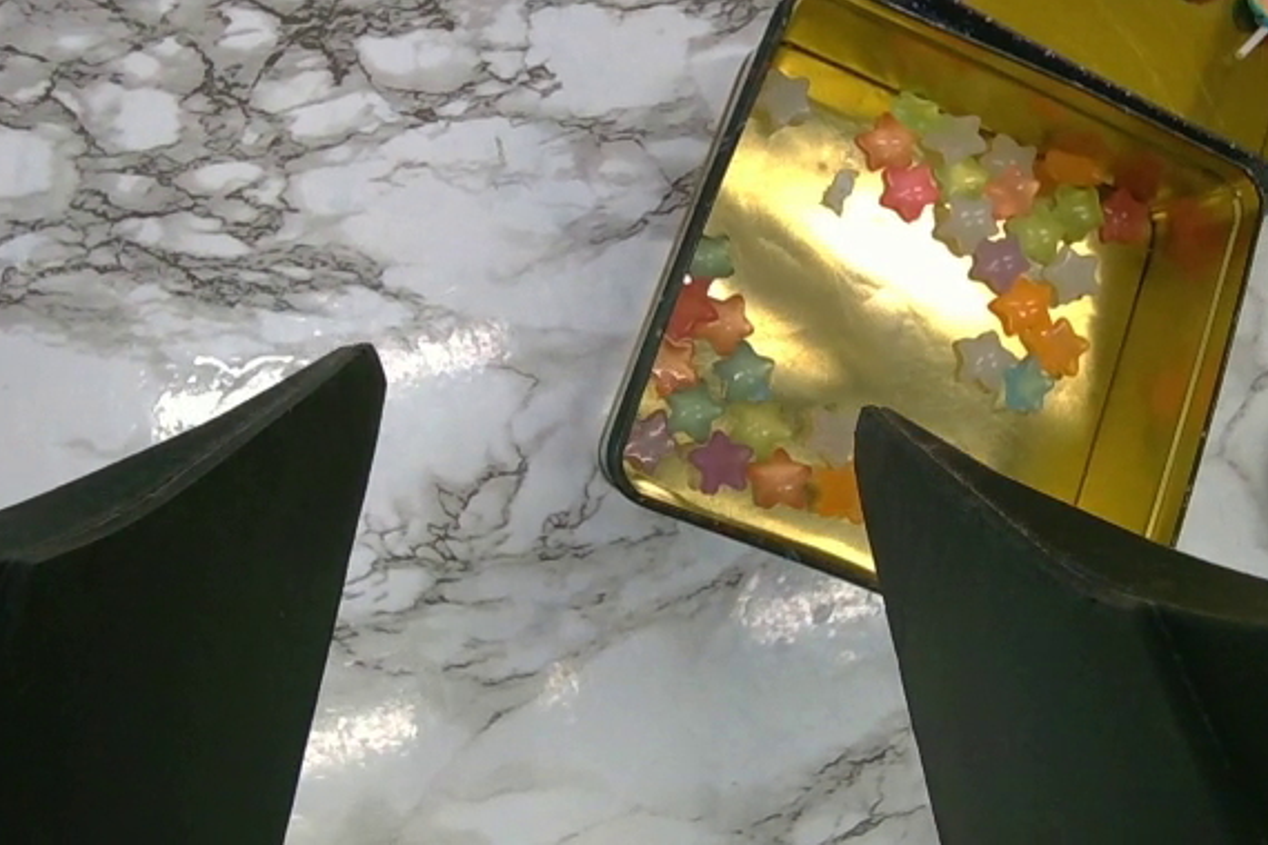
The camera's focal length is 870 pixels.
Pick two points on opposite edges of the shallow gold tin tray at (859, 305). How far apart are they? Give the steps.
Real size ≈ 17.6 cm
Edge pixels: (686, 224), (1207, 418)
Size in pixels = √((1207 − 686)² + (418 − 224)²) = 556 px
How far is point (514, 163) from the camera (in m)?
0.30
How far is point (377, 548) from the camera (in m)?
0.28
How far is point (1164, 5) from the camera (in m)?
0.34
